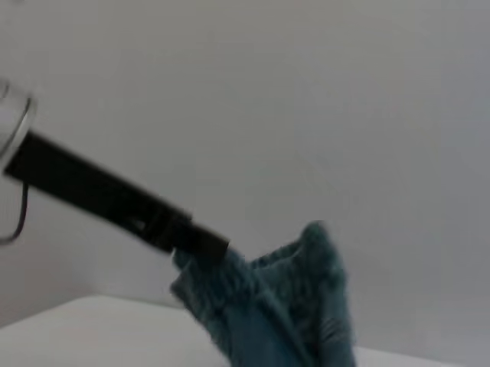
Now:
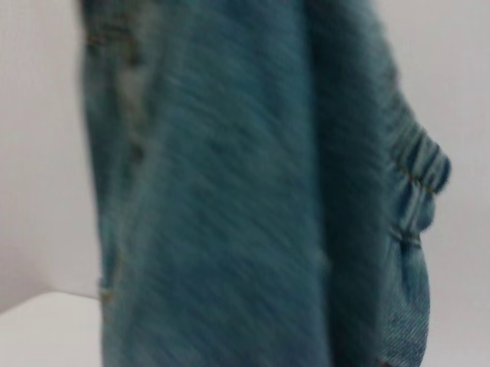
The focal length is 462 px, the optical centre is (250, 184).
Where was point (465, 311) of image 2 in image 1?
[462, 316]
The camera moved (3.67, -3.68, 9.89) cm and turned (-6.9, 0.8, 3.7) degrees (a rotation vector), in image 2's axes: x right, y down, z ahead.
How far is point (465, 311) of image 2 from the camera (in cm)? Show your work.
In image 1: (462, 316)
Lens distortion: small
Corrected for the turn = (462, 316) rotated by (6.9, -0.8, -3.7) degrees = (455, 244)
Parallax in y = 244 − 311 = -67 px
Pixels from centre = 244 − 184 = 60 px
Depth = (focal length × move down − pixels from centre × move ahead) ÷ parallax = (462 × (-3.68) − 60 × 9.89) ÷ (-67) = (-1700.16 − 593.4) ÷ (-67) = -2293.56 ÷ (-67) = 34.2 cm
